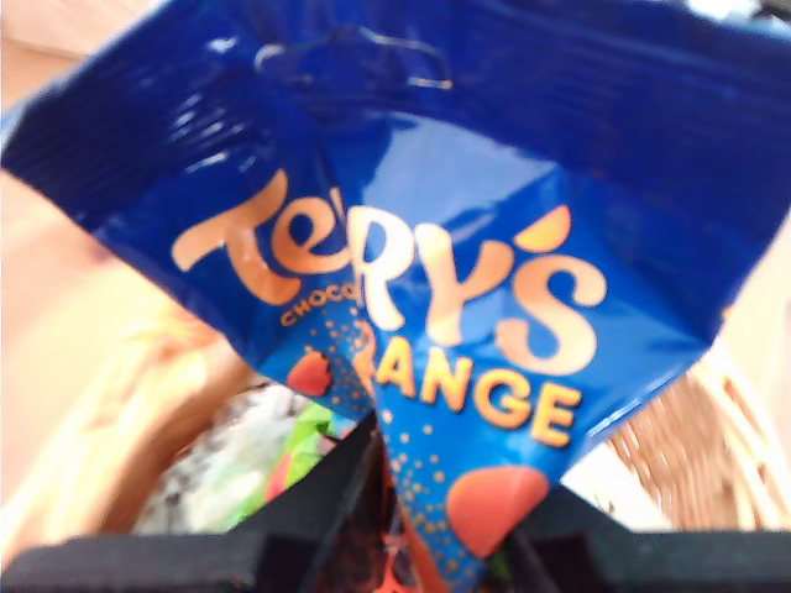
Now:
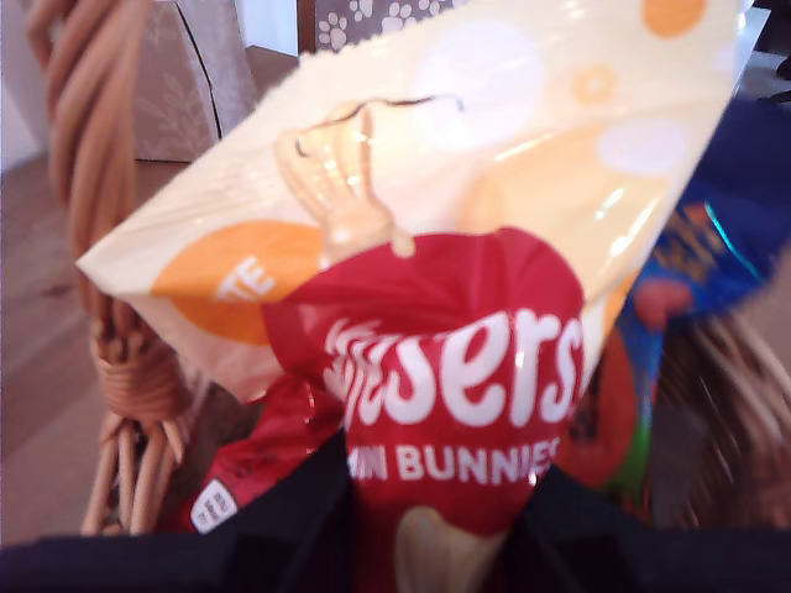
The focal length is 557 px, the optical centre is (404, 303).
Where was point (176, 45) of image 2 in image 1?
out of view
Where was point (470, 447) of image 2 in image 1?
moved
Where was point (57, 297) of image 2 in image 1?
out of view
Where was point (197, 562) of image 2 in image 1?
on the gripper
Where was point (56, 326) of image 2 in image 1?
out of view
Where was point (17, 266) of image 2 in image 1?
out of view
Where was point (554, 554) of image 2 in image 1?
on the gripper
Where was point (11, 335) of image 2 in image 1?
out of view
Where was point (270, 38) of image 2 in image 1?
out of view
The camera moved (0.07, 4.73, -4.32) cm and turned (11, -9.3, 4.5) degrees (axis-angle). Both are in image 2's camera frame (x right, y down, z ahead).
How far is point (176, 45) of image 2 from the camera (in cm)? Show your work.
Same point in image 1: out of view, so can't triangulate
Depth by eye ~ 38.3 cm
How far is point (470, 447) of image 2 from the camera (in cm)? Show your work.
Same point in image 1: it moved, so can't triangulate
Depth by eye ~ 7.2 cm
